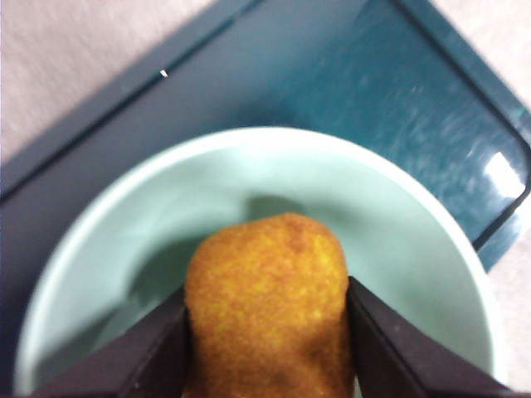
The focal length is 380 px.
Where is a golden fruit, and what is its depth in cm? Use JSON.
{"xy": [266, 307], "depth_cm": 9.1}
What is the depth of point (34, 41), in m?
0.157
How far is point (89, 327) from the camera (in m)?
0.114
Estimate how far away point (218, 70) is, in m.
0.162
